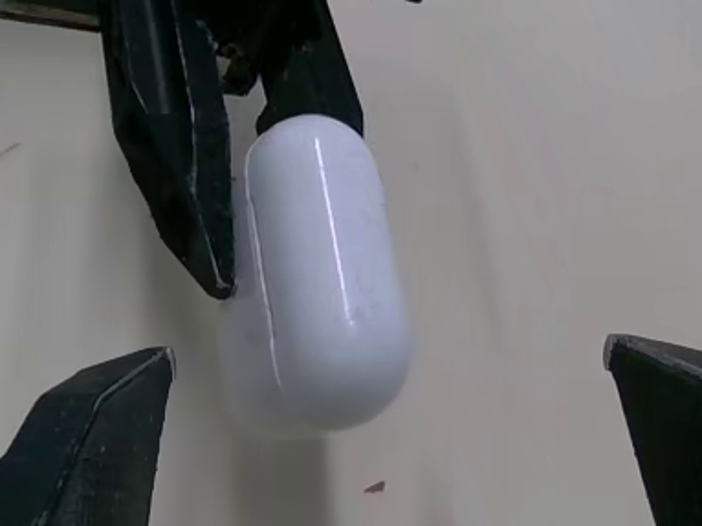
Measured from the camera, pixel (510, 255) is 26.4 cm away.
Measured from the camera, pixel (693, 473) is 8.0 cm away.
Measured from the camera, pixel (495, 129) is 29.6 cm away.
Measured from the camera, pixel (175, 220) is 12.6 cm away.
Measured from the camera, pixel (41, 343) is 19.2 cm away.
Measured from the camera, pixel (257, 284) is 11.4 cm away.
